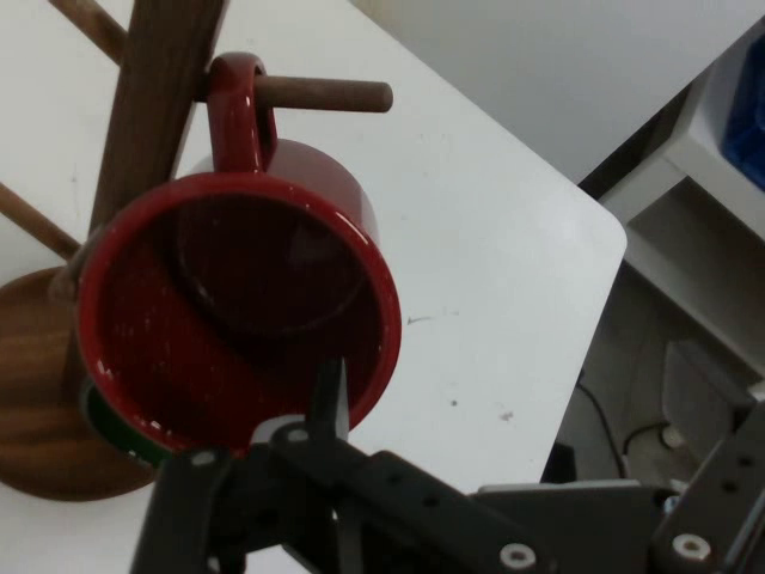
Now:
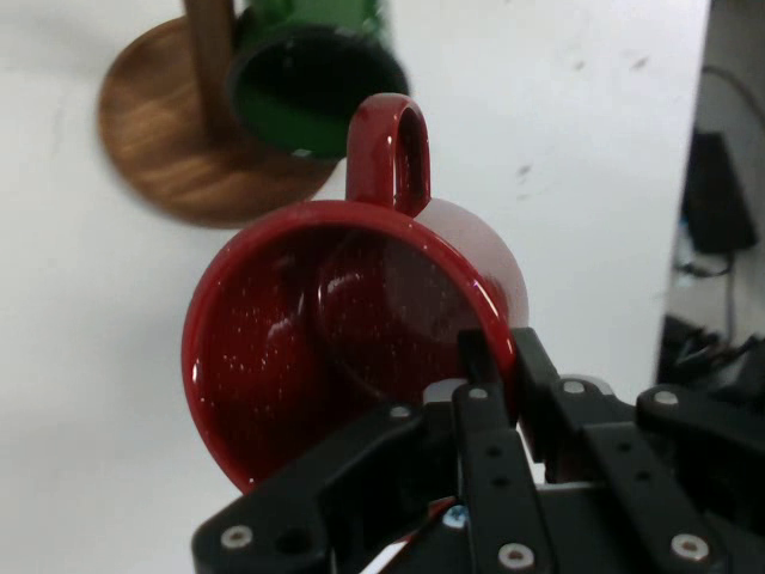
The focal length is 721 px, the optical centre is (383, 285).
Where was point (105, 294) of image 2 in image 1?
out of view
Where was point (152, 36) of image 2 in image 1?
[50, 273]
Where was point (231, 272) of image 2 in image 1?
moved
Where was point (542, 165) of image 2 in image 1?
hidden
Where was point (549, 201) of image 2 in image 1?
hidden
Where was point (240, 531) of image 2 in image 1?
on the gripper
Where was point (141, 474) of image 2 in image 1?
out of view
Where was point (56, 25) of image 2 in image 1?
out of view
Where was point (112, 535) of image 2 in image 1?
out of view
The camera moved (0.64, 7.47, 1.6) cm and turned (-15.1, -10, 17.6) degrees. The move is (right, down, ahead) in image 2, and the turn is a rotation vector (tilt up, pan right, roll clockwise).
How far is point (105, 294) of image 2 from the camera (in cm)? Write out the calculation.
Match in image 1: out of view, so can't triangulate
Depth ~ 40.2 cm
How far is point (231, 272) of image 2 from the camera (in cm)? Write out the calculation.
Match in image 1: it moved, so can't triangulate
Depth ~ 19.7 cm
